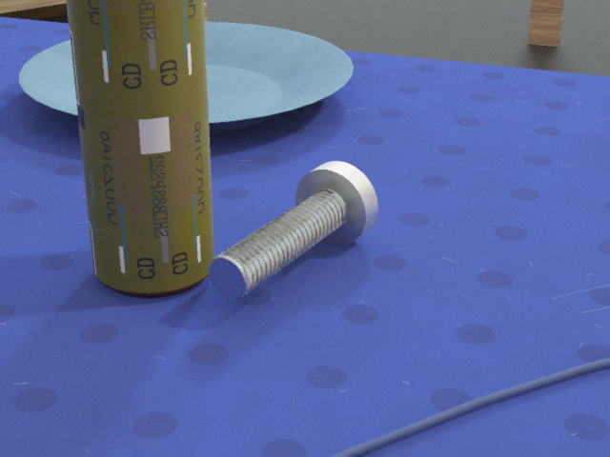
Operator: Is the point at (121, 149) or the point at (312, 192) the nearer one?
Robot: The point at (121, 149) sits closer.
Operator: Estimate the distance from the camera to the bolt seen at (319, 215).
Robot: It's 0.462 m away.
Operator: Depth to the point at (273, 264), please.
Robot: About 0.434 m.
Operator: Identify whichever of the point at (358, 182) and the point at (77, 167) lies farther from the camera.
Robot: The point at (77, 167) is more distant.
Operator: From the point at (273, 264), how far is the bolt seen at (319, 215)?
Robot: roughly 0.040 m
